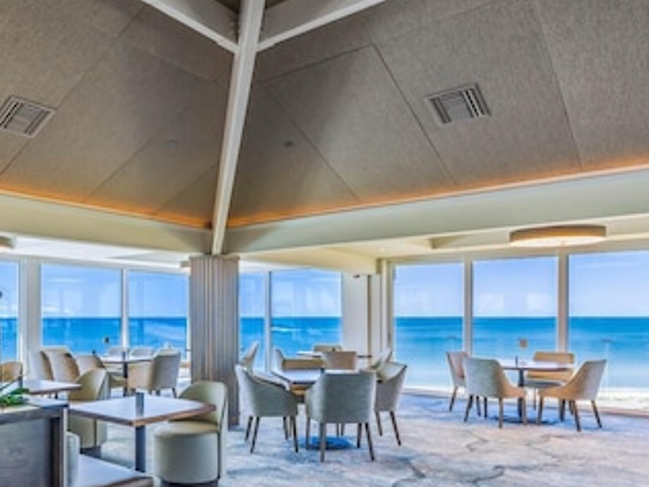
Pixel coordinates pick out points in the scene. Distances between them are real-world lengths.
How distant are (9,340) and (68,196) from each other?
4.45m

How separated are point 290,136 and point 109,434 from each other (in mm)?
3995

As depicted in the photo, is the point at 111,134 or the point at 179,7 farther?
the point at 111,134

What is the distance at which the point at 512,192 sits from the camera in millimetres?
6119

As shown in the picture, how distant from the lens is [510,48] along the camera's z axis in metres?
4.87

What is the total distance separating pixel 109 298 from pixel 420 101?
305 inches

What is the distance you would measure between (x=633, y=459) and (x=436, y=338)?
837 cm

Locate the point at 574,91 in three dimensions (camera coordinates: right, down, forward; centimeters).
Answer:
(182, -112, 512)

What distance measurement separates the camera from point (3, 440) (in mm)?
2502

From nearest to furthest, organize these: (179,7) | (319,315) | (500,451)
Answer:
1. (179,7)
2. (500,451)
3. (319,315)

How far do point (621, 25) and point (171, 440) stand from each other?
4.25 meters

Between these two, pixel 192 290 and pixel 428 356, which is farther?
pixel 428 356

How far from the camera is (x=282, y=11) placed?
486cm

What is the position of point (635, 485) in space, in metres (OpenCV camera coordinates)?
(2.59, 2.10, 5.41)

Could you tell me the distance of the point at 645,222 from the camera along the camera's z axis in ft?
28.9

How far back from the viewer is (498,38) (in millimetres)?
4812

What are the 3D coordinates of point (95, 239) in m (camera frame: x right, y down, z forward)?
(-2.67, -0.06, 6.49)

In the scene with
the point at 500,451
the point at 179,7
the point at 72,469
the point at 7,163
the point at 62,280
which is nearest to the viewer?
the point at 72,469

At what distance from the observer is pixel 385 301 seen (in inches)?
459

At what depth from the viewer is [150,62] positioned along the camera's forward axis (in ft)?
16.3

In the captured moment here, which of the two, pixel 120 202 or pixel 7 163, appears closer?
pixel 7 163

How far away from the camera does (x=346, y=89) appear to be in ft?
18.3

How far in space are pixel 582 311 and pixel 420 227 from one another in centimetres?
465
